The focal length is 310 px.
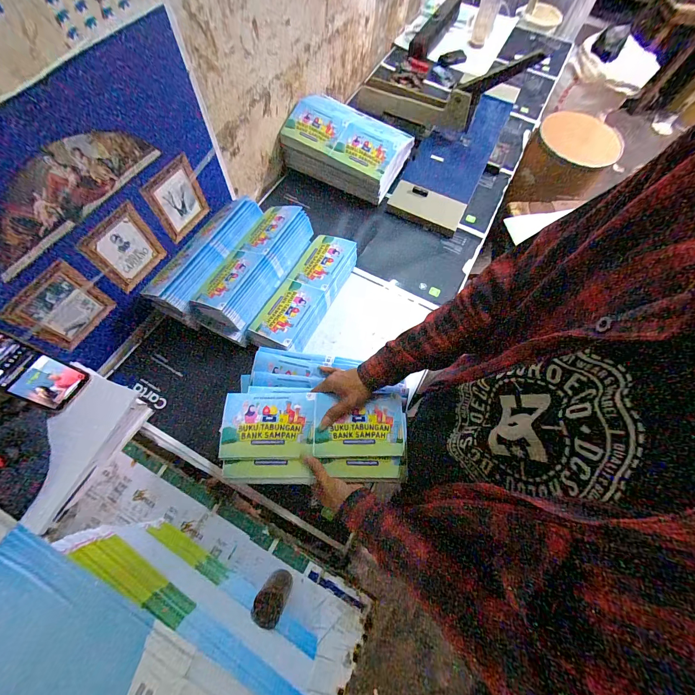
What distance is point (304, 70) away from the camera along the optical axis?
0.829 m

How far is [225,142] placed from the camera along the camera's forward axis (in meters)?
0.700

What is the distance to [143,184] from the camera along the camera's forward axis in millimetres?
574

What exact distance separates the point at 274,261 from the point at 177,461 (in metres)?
0.456

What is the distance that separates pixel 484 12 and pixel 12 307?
1975 mm

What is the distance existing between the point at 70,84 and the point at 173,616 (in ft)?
2.213

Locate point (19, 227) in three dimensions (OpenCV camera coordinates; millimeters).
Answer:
(-471, -172, 445)

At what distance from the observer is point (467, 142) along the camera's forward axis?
1.028 m

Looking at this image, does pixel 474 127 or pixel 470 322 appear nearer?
pixel 470 322

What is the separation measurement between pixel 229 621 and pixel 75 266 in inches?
23.58

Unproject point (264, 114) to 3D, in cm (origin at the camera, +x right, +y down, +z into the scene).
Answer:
(-20.5, -57.7, 76.8)

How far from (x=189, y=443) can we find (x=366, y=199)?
779 mm

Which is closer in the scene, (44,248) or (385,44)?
(44,248)

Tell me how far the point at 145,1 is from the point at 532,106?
50.38 inches

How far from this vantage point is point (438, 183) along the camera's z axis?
1.094 metres

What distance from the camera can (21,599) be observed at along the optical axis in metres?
0.292

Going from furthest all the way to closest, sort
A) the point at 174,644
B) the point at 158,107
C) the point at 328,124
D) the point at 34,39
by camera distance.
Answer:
the point at 328,124, the point at 158,107, the point at 34,39, the point at 174,644

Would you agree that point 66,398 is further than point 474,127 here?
No

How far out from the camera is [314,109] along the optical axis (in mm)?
851

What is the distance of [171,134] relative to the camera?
1.898ft

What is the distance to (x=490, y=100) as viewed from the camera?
105.6cm

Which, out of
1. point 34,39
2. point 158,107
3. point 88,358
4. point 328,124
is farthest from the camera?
point 328,124

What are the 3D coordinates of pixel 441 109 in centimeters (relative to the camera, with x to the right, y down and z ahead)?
(28.4, -72.3, 94.5)
